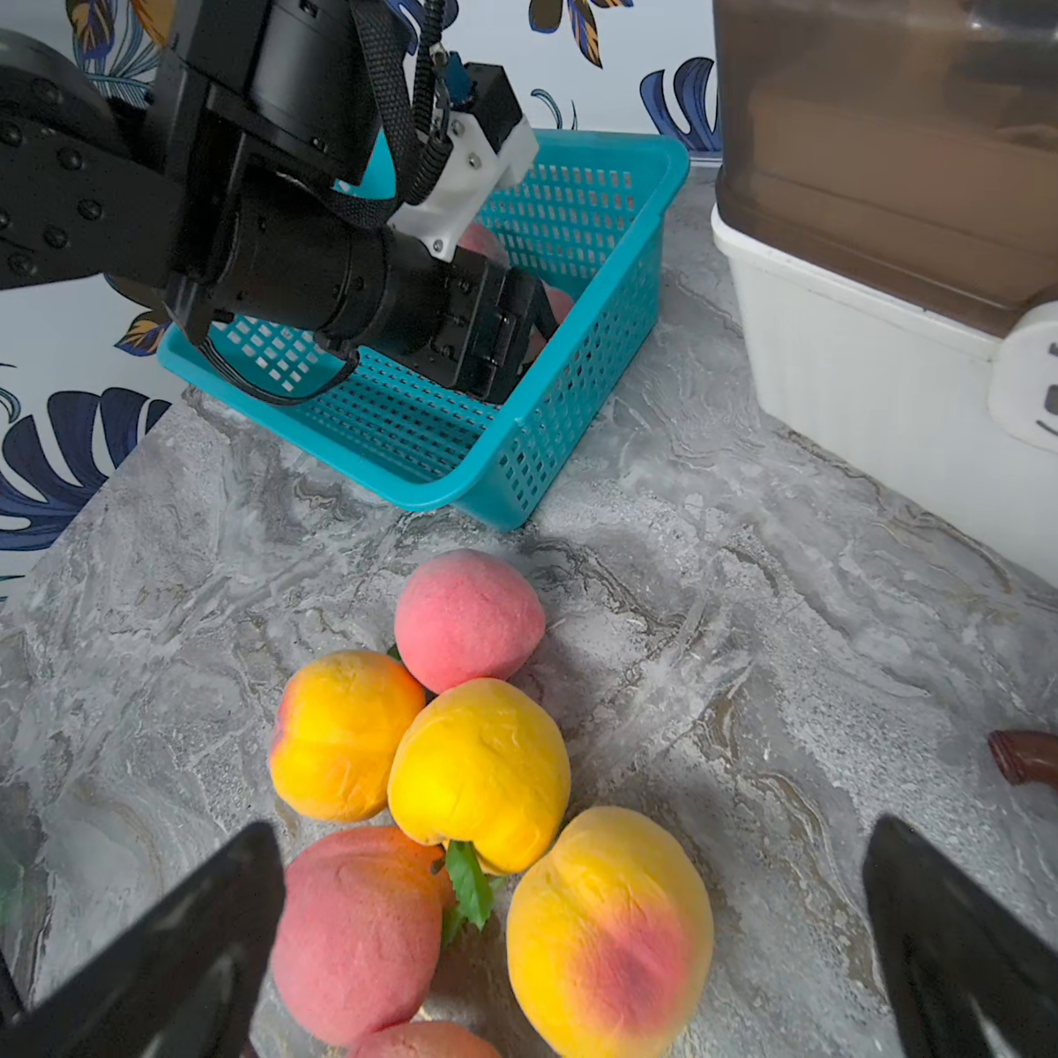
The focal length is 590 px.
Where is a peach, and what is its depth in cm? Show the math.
Position in the image: (608, 923)
Edge pixels: (507, 932), (712, 932)
Apparent size = 712 - 507 = 205 px
Physical size ≈ 7.6 cm
Depth = focal length · physical size / apparent size = 590 · 7.6 / 205 = 21.9 cm
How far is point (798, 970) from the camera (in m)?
0.241
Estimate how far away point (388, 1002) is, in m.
0.235
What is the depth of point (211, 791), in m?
0.378
